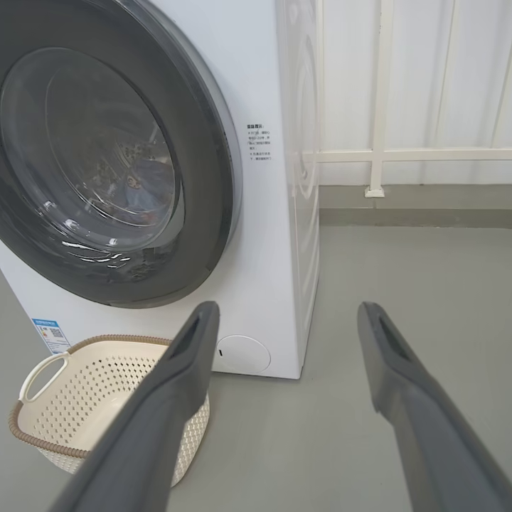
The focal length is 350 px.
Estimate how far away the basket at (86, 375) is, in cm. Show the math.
True size ~ 20.9 cm
Opposite edges: (35, 446), (117, 335)
Size in the image = sqrt((117 - 35)**2 + (446 - 335)**2) = 138 px
Depth = focal length * true size / size in the image = 350 * 20.9 / 138 = 53.0 cm
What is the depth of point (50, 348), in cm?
75.6
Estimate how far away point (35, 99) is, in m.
0.50
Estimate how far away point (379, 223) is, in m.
1.19
